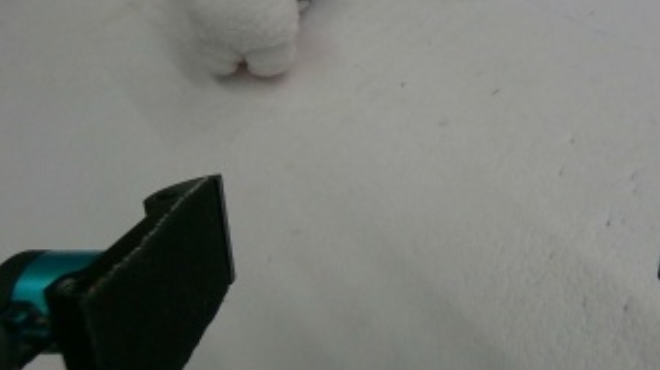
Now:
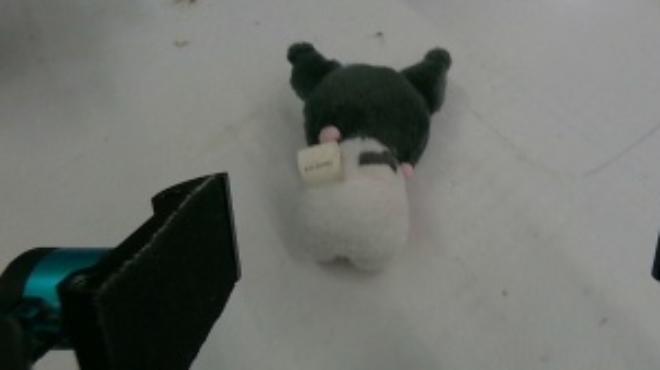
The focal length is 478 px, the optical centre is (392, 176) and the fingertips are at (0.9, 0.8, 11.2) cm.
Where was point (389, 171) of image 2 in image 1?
out of view
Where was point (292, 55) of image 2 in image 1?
out of view
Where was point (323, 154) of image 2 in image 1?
out of view
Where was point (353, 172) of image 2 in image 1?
out of view
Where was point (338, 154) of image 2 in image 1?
out of view
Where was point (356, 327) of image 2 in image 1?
[259, 123]
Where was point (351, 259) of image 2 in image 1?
[248, 62]
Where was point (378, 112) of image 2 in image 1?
out of view
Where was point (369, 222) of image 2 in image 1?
out of view
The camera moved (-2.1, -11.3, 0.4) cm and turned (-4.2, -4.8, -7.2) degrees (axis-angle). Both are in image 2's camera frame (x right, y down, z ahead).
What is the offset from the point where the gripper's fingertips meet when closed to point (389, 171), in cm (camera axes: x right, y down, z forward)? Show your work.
Match in image 1: out of view, so can't triangulate
Depth ≈ 20.0 cm
Right of the camera = (x - centre x) · depth / focal length = (389 - 392) · 20.0 / 478 = -0.1 cm
Down from the camera = (y - centre y) · depth / focal length = (171 - 176) · 20.0 / 478 = -0.2 cm
From the fingertips = (right, down, depth) - fingertips = (-0.1, -0.2, 20.0) - (0.9, 0.8, 11.2) = (-1.0, -1.0, 8.8) cm
Between the fingers? no
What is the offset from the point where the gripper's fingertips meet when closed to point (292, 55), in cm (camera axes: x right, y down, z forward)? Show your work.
Match in image 1: out of view, so can't triangulate
Depth ≈ 26.2 cm
Right of the camera = (x - centre x) · depth / focal length = (292 - 392) · 26.2 / 478 = -5.5 cm
Down from the camera = (y - centre y) · depth / focal length = (55 - 176) · 26.2 / 478 = -6.6 cm
From the fingertips = (right, down, depth) - fingertips = (-5.5, -6.6, 26.2) - (0.9, 0.8, 11.2) = (-6.4, -7.4, 15.0) cm
Between the fingers? no
